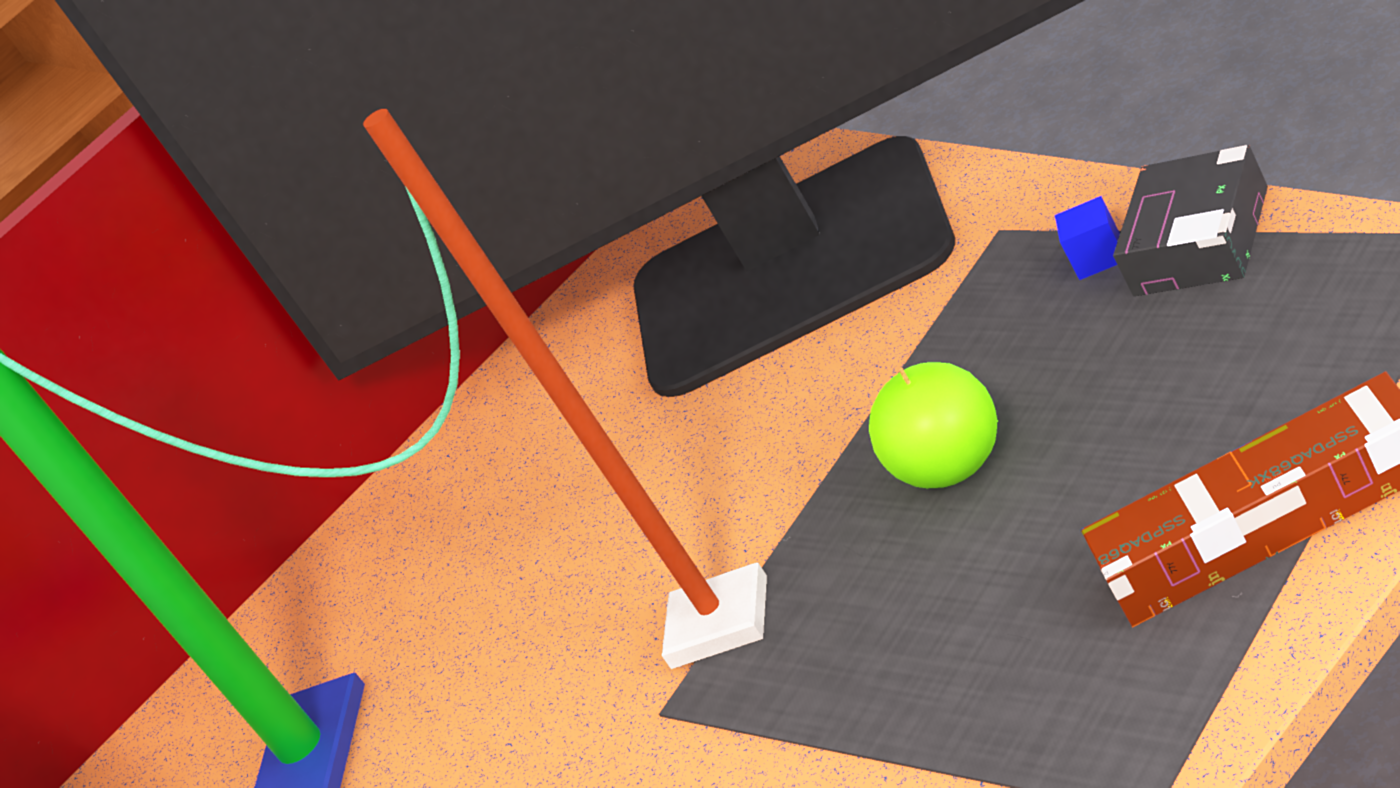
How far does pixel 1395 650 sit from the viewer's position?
79.19 inches

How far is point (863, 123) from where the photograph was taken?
306.8cm

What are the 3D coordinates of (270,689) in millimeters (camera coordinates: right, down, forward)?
(-251, 173, 1444)

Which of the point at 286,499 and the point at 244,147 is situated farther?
the point at 286,499

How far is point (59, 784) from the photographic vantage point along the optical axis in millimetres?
1602

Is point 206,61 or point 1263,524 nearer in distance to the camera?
point 1263,524

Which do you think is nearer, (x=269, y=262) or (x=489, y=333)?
(x=269, y=262)

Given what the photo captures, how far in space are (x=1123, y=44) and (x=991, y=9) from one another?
55.31 inches

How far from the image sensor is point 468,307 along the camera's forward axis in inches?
64.36

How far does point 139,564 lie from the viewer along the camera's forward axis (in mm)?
1378

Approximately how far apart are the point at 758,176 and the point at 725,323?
3.87 inches

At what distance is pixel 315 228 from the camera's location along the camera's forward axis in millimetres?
1590

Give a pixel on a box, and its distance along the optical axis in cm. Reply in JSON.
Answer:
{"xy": [1191, 221], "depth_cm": 140.9}

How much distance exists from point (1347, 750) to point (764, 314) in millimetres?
678

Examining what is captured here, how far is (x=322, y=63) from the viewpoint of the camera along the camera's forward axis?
1.528 m

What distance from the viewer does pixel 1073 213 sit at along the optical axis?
1478mm

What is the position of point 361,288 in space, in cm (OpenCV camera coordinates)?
(-22.1, -6.9, 161.8)

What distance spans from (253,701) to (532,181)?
381 millimetres
